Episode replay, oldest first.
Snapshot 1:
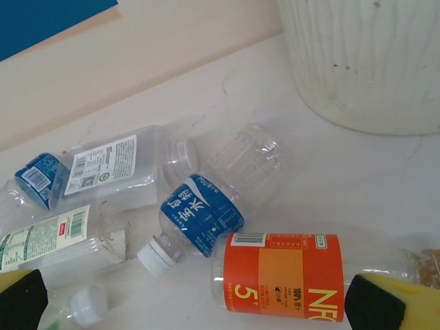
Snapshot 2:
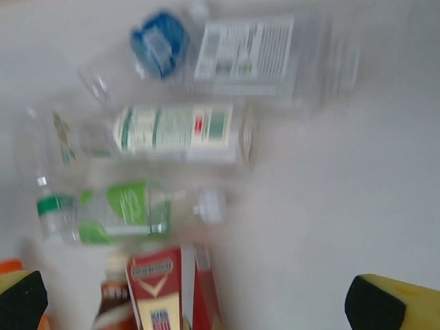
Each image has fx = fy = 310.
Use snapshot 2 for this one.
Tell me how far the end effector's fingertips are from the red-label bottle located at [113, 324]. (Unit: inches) I estimate 8.4 inches.
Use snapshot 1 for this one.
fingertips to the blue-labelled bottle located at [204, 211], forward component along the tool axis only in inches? 5.6 inches or so.
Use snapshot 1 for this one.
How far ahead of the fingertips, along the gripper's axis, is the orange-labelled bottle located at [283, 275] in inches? Close to 3.2 inches.
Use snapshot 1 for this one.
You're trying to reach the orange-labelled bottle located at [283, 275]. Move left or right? The answer is right.
